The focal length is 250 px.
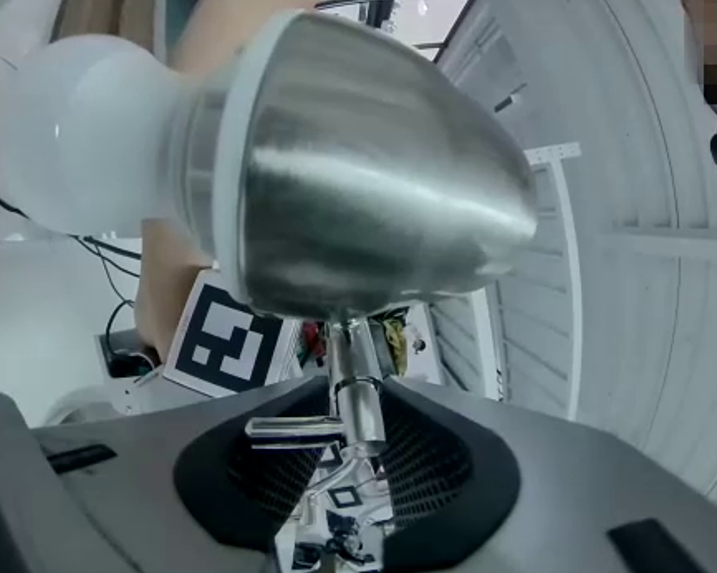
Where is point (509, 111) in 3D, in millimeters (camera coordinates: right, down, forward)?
(2903, -3195, 3596)

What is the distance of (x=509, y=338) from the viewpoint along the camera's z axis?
4.425 feet

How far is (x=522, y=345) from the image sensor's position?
1223 millimetres

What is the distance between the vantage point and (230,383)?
122 millimetres

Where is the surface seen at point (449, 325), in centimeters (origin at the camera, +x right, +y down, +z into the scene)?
(41.3, 18.3, 110.9)

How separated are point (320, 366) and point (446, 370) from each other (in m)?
0.879

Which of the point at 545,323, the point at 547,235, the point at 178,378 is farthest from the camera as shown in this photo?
the point at 545,323

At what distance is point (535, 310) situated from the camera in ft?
3.407

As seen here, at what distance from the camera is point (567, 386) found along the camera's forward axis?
902 millimetres

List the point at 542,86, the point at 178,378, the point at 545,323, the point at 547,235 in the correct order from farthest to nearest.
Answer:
the point at 542,86 > the point at 545,323 > the point at 547,235 > the point at 178,378

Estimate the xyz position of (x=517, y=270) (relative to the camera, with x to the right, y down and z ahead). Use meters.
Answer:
(0.770, -0.059, 1.096)

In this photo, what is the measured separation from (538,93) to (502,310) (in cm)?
166.1

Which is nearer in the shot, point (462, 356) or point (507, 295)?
point (462, 356)

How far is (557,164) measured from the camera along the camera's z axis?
645mm

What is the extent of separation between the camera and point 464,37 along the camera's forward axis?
3.346m

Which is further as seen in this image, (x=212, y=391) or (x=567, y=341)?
(x=567, y=341)

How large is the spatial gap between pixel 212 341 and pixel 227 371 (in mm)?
18

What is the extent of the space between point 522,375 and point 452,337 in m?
0.623

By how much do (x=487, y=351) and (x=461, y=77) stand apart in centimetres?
664.7

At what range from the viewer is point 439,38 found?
376.2 centimetres

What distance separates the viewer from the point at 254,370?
0.413 feet

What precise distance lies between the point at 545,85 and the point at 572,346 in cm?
179.7
